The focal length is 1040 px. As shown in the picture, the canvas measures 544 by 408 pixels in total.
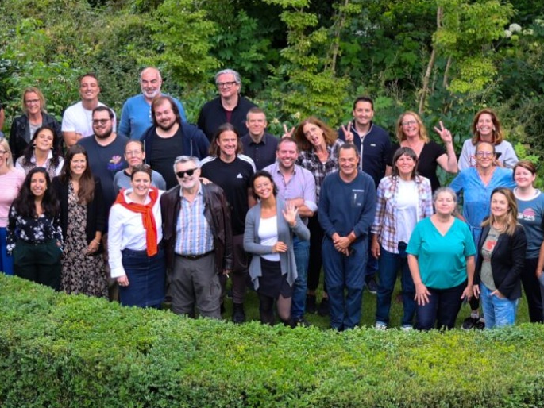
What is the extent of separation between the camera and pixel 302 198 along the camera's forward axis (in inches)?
361

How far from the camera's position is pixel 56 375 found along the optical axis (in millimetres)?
6948

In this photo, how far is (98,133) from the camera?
910 cm

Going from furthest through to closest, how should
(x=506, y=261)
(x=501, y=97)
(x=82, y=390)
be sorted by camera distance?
(x=501, y=97)
(x=506, y=261)
(x=82, y=390)

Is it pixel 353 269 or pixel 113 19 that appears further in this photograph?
pixel 113 19

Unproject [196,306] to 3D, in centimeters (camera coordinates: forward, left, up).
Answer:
(869, 63, -86)

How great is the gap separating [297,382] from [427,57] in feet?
30.7

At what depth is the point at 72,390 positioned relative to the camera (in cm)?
689

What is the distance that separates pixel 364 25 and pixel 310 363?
893 cm

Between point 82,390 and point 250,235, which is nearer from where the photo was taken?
point 82,390

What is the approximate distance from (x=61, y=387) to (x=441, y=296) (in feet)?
10.9

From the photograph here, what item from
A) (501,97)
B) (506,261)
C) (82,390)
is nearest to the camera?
(82,390)

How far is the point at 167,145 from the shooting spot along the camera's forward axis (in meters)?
9.36

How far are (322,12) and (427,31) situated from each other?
1665 mm

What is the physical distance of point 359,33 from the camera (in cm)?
1514

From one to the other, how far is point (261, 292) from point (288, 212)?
735 mm

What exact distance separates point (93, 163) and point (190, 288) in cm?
146

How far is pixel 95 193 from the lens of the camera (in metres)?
8.74

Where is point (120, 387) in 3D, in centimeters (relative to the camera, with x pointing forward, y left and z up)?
(666, 98, -118)

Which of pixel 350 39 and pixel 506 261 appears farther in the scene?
pixel 350 39

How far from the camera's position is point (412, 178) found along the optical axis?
9.07 meters

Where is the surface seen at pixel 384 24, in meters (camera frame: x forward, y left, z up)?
(15.59, -1.68, 2.68)

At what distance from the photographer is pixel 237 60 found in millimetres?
15061
